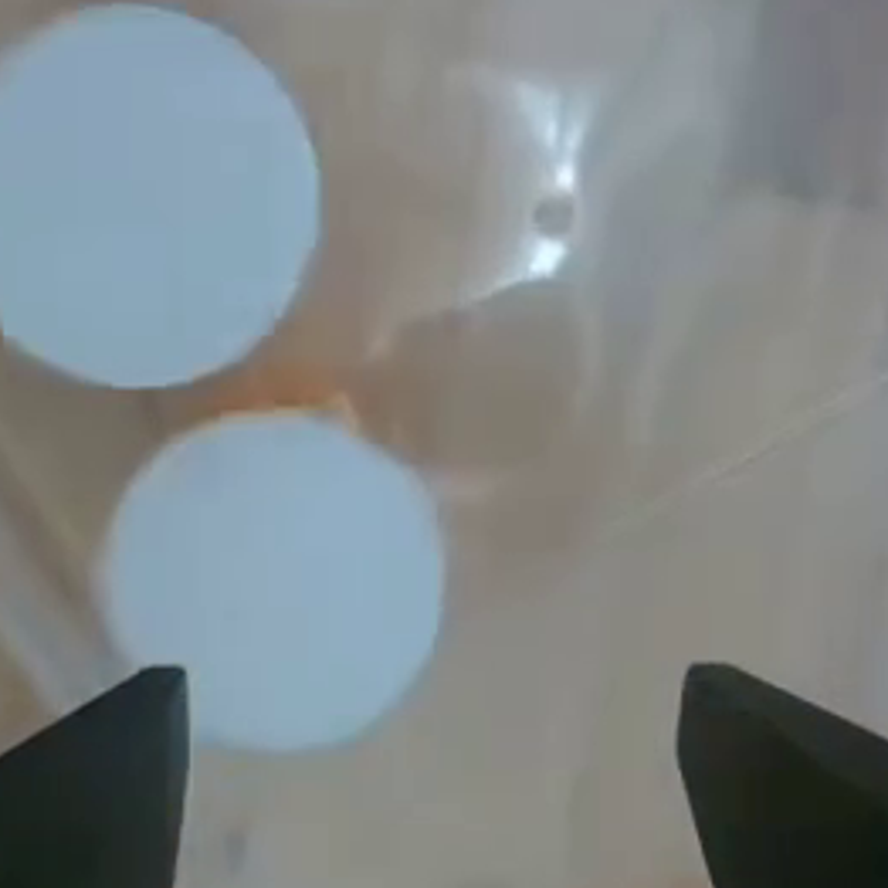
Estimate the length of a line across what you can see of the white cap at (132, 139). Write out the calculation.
Real size ≈ 4.5 cm
Endpoints: (132, 5), (132, 388)
Apparent size = 388 - 5 = 383 px
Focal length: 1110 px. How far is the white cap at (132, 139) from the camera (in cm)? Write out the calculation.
Depth = focal length * real size / apparent size = 1110 * 4.5 / 383 = 13.0 cm
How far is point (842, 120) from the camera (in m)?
0.202
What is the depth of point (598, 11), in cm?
19.6
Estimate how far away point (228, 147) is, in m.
0.132
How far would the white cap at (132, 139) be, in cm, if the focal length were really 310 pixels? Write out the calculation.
Depth = focal length * real size / apparent size = 310 * 4.5 / 383 = 3.6 cm
